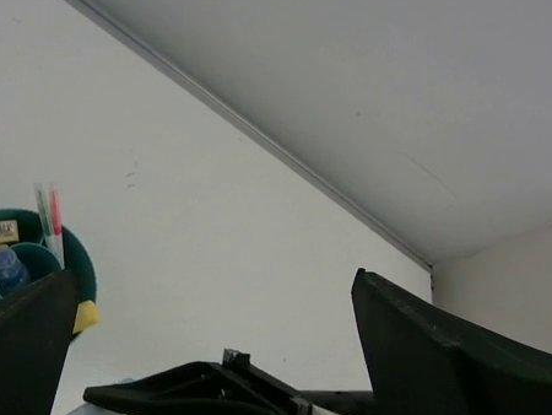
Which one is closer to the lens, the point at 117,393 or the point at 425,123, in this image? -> The point at 117,393 is the nearer one.
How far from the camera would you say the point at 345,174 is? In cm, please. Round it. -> It's roughly 104 cm from the lens.
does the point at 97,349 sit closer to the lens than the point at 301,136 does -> yes
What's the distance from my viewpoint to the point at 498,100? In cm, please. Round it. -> I'd say 86 cm.
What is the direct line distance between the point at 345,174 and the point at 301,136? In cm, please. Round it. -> 14 cm or so.
